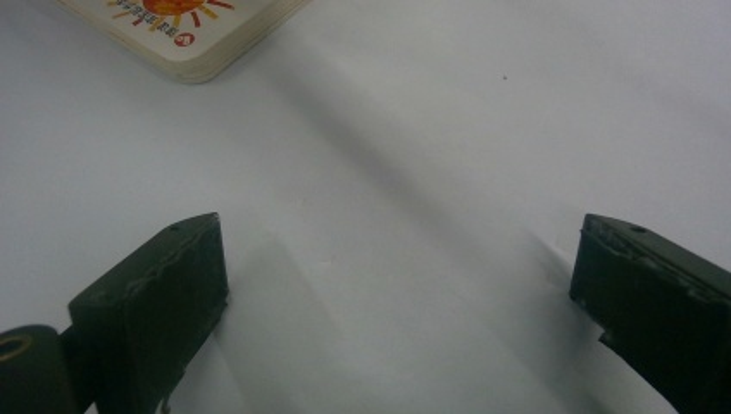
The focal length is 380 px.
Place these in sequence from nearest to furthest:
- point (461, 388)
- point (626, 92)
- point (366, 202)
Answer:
point (461, 388) → point (366, 202) → point (626, 92)

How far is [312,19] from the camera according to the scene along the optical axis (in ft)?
0.486

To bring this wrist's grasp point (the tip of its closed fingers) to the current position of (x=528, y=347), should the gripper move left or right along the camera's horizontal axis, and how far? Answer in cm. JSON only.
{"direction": "right", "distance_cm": 3.2}

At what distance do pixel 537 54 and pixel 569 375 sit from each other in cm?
11.0

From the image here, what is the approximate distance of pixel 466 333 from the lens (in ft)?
0.307

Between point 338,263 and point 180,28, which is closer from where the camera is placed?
point 338,263

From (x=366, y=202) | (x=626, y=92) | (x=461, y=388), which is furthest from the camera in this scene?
(x=626, y=92)

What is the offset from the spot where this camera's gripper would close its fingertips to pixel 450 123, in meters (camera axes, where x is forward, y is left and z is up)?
(0.012, -0.020, 0.034)

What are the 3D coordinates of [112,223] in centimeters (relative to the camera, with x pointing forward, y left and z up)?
(10.8, 7.3, -0.5)

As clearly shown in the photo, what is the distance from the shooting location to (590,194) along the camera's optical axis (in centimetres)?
11.2

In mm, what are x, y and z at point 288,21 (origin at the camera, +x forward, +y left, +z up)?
(148, 30, 73)

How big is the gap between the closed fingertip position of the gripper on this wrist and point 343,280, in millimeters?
23

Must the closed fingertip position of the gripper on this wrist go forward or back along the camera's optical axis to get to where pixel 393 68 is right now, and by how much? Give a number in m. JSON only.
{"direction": "forward", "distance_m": 0.023}

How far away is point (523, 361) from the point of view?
91 millimetres

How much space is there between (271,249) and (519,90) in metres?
0.099

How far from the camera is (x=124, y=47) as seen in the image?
0.141 m

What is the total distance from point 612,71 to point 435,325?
115 mm

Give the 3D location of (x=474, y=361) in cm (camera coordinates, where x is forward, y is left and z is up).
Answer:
(9.1, -2.7, -3.8)

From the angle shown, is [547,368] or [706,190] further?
[706,190]

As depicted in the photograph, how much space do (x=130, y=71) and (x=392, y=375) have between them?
136 millimetres

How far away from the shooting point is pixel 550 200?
11.1 centimetres

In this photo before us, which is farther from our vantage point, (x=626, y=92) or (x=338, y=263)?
(x=626, y=92)

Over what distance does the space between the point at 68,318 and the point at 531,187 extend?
0.132 m

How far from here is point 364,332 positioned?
0.308ft

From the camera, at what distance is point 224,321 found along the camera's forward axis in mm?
95

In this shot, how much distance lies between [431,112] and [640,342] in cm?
8.5

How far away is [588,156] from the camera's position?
0.118 m
